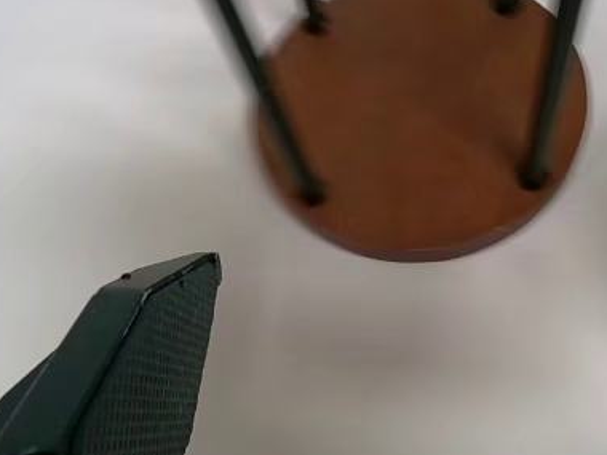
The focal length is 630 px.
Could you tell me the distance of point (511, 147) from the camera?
180mm

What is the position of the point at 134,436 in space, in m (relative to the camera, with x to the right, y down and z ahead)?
(-0.019, 0.024, 0.073)

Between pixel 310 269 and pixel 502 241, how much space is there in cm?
5.7

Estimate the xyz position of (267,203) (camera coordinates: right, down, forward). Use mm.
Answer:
(-11, -8, 202)

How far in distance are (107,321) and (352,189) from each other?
12.0 cm

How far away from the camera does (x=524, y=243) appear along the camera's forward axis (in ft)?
0.58

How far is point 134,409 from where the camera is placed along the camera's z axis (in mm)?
73

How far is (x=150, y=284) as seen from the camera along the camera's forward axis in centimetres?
8.3

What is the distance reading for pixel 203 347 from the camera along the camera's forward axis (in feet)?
0.33

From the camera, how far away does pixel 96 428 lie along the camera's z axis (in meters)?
0.07

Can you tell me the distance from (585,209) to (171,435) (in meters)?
0.14

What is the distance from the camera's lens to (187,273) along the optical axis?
0.09 m

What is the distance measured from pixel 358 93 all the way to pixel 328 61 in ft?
0.06

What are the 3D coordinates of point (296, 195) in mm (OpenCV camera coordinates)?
(-2, -10, 190)

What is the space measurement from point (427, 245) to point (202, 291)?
0.09 meters

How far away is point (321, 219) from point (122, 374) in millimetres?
119

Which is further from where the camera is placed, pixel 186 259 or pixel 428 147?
pixel 428 147

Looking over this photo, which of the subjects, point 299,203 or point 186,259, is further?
point 299,203

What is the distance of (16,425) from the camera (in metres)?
0.06

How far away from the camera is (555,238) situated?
17.5 cm

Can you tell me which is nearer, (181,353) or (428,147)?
(181,353)
